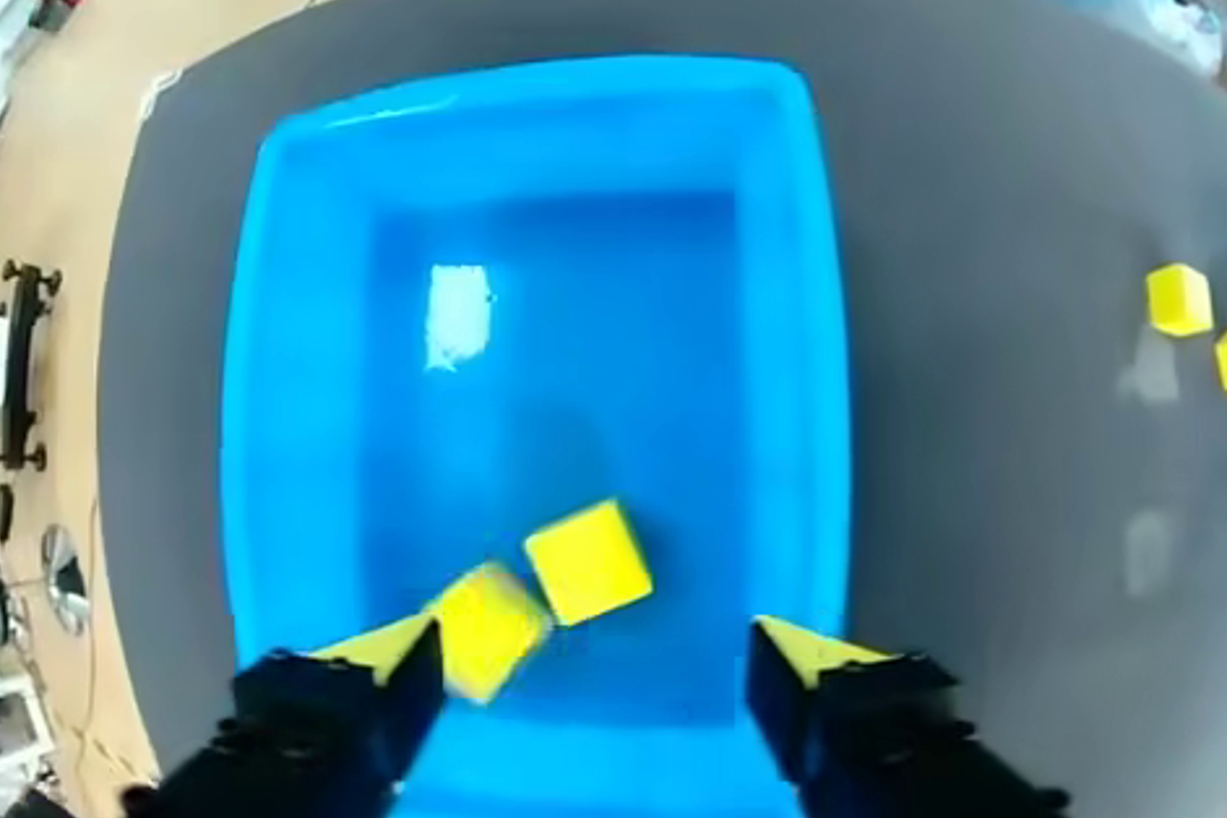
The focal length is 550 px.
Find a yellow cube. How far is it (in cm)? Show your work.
Location: (587, 561)
Edges: (567, 516), (608, 609)
Apparent span = sqrt((608 - 567)^2 + (609 - 516)^2) = 102 px
Physical span: about 3.4 cm
Depth = focal length * physical span / apparent span = 550 * 3.4 / 102 = 18.3 cm
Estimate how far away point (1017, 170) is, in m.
0.184
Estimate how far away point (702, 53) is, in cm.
19.9
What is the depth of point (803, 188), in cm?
12.6
